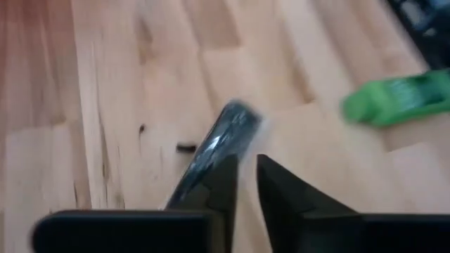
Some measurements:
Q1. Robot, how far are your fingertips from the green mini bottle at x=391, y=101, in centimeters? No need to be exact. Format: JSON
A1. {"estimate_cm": 13}

